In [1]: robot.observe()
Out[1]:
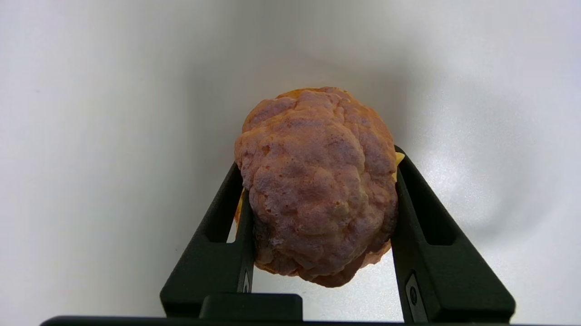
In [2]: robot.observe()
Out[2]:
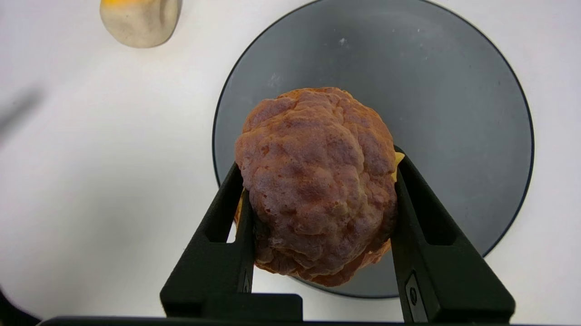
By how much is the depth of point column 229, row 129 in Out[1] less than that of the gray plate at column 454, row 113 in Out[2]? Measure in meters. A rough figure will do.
0.10 meters
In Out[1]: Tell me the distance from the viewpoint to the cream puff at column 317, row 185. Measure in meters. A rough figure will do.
0.10 meters
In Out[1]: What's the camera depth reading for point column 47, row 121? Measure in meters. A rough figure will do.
0.14 meters
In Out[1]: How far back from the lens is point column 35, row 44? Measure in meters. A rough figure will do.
0.13 meters
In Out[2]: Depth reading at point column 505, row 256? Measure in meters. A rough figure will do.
0.23 meters
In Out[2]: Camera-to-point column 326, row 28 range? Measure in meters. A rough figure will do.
0.26 meters
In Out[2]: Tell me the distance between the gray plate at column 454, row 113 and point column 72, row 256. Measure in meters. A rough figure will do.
0.33 meters
